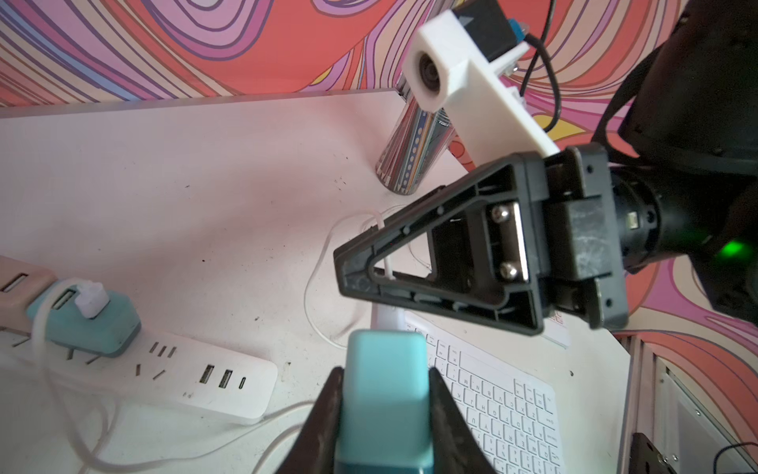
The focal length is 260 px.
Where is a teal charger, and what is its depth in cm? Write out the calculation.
Pixel: (385, 423)
Opposite edges: (342, 402), (429, 402)
Size in the image = 429 − 342 = 87 px
True size ≈ 2.7 cm
Depth = focal length × true size ÷ size in the image = 260 × 2.7 ÷ 87 = 8.1 cm
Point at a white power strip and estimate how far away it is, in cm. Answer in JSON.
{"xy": [175, 371], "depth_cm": 19.7}
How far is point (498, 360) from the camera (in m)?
0.355
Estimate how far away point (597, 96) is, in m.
0.451
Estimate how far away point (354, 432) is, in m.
0.077
